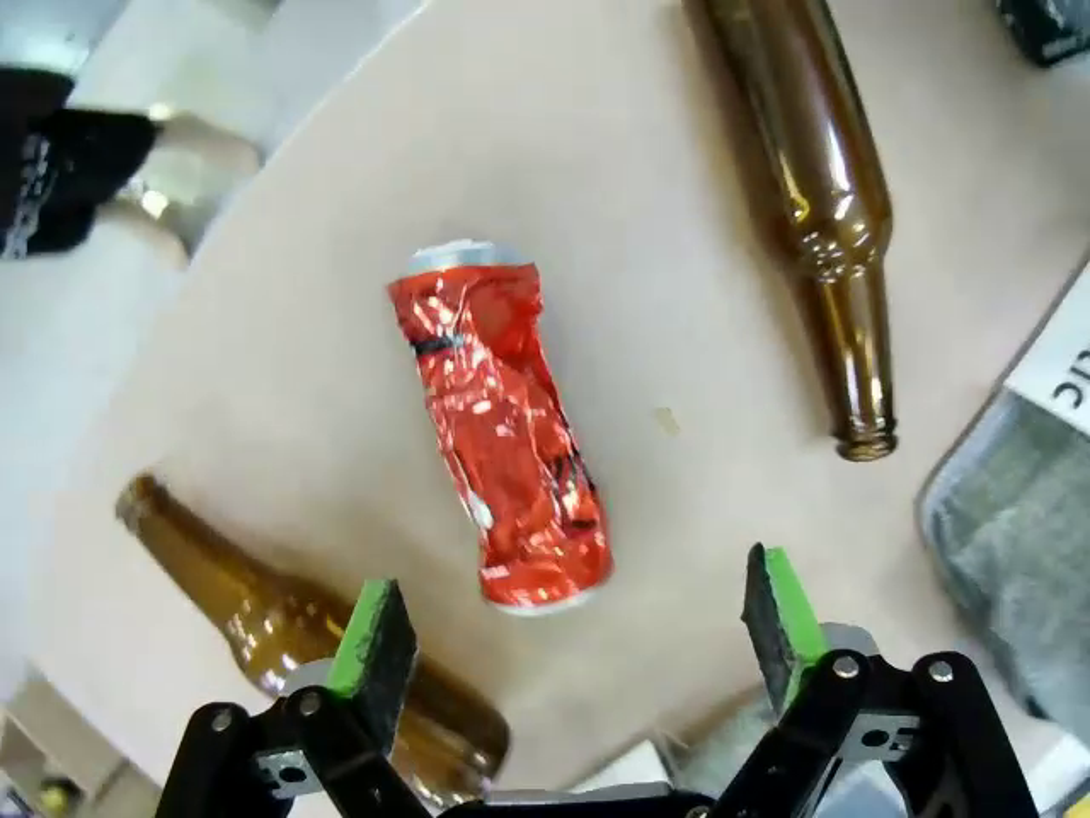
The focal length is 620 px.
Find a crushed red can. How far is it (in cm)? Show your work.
Pixel: (467, 307)
Endpoints: (451, 245), (565, 607)
Span in the image = √((565 − 451)² + (607 − 245)²) = 380 px
Actual span ≈ 12.6 cm
Depth = focal length × actual span / span in the image = 620 × 12.6 / 380 = 20.6 cm
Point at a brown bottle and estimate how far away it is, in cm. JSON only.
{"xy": [780, 50], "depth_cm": 17.2}
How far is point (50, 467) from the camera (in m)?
1.216
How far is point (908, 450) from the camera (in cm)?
24.8
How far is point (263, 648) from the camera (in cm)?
21.7
